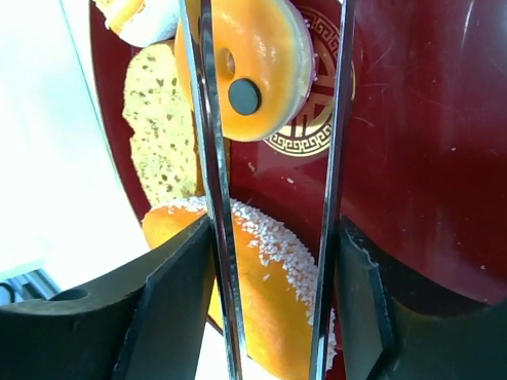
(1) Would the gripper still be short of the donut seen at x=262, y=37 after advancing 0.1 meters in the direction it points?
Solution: No.
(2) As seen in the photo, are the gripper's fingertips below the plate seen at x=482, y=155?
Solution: Yes.
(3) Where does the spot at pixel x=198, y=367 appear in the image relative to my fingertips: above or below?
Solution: In the image, the spot at pixel x=198, y=367 is below the fingertips.
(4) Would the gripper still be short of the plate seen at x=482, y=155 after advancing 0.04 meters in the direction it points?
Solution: No.
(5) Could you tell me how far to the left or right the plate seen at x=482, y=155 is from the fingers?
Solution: Roughly 7.5 centimeters to the right.
